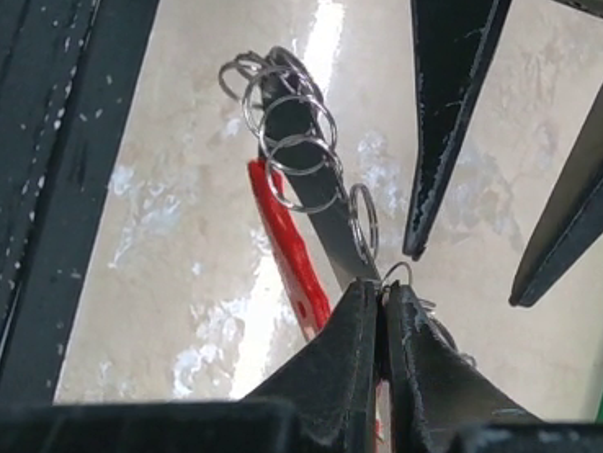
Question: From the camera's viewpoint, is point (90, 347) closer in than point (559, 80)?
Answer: Yep

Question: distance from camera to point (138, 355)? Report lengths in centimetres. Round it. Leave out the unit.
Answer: 47

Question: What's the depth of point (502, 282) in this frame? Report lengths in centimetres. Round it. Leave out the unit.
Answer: 54

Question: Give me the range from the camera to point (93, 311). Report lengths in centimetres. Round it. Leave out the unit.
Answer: 47

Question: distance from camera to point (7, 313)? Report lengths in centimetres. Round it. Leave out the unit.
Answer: 45

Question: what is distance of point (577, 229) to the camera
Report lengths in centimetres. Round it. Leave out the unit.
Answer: 14

